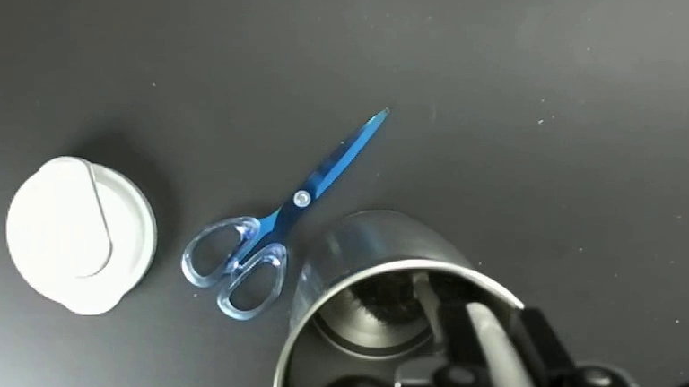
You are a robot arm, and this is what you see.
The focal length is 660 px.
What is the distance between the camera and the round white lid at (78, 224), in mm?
396

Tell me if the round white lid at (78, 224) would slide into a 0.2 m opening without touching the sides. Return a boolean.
True

